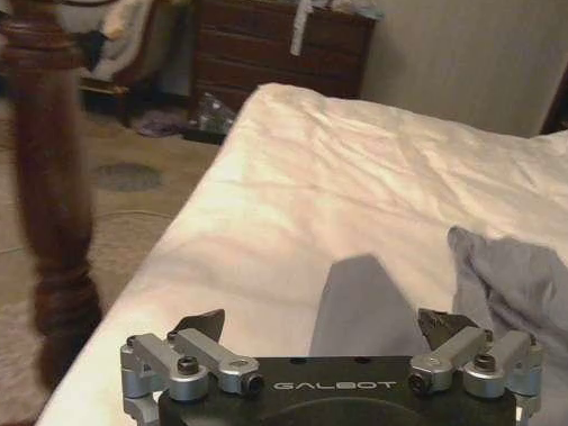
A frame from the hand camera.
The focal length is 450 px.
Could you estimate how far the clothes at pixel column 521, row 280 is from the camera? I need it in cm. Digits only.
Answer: 56.1
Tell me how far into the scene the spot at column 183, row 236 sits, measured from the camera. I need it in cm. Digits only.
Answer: 61.3
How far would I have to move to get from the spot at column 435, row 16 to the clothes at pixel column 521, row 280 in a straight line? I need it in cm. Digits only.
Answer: 320.1
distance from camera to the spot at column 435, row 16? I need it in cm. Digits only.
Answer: 324.2
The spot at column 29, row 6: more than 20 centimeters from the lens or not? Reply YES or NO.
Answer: YES
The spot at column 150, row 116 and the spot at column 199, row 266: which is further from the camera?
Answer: spot at column 150, row 116
